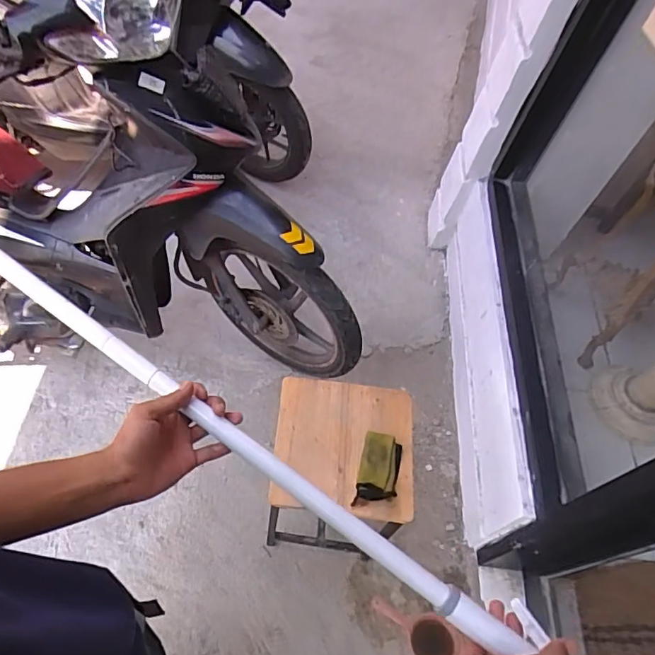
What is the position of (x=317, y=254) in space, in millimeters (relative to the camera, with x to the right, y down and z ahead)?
(-31, -159, 1194)

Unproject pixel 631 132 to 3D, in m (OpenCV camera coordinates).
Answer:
(0.889, -0.573, 1.718)

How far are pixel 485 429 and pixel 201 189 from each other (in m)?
0.953

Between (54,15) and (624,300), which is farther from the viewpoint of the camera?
(624,300)

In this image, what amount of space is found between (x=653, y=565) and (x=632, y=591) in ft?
0.403

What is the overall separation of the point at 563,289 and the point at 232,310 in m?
1.149

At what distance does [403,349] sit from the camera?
5.813 ft

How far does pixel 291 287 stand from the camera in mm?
1484

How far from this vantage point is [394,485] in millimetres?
1038

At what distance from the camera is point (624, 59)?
149.8 centimetres

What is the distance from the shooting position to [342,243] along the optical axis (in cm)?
200.0

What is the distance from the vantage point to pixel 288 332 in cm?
145.2

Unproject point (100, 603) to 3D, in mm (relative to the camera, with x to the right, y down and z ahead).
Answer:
(-174, 211, 368)

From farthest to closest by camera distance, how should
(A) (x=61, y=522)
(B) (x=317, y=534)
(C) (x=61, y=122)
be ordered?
1. (C) (x=61, y=122)
2. (B) (x=317, y=534)
3. (A) (x=61, y=522)

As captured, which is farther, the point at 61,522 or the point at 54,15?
the point at 54,15

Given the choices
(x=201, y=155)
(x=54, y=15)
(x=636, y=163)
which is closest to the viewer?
(x=54, y=15)

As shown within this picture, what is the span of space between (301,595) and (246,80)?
157.8cm

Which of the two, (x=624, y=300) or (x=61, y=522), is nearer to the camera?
(x=61, y=522)

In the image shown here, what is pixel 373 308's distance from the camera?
185.4 centimetres

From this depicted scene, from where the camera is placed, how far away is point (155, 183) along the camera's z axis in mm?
1108

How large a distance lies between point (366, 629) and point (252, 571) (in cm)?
31.5

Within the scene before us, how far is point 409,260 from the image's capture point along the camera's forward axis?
1996 mm

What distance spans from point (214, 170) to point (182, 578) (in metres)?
1.003
